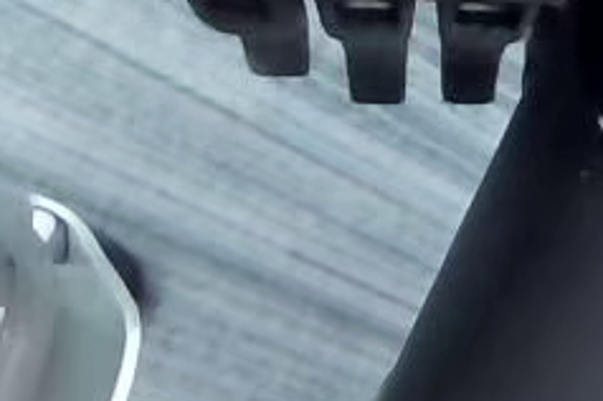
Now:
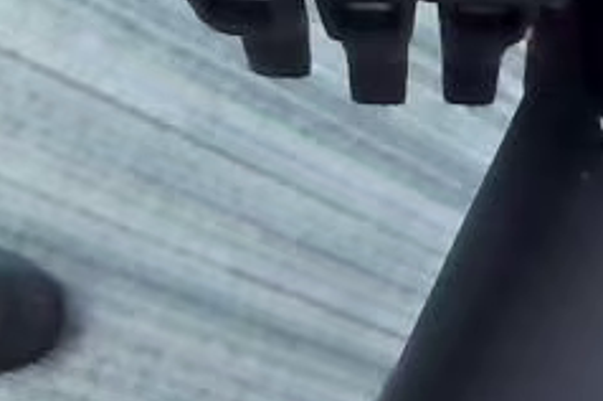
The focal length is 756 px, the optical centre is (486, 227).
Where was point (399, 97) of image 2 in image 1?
on the gripper
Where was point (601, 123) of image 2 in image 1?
on the gripper
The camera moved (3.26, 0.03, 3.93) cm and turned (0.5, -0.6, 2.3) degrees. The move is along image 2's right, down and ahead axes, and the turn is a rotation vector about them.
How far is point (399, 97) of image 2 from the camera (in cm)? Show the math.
In image 1: it moves with the camera, so can't triangulate
Depth by eye ≈ 16.0 cm
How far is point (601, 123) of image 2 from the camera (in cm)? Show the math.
In image 1: it moves with the camera, so can't triangulate
Depth by eye ≈ 4.8 cm
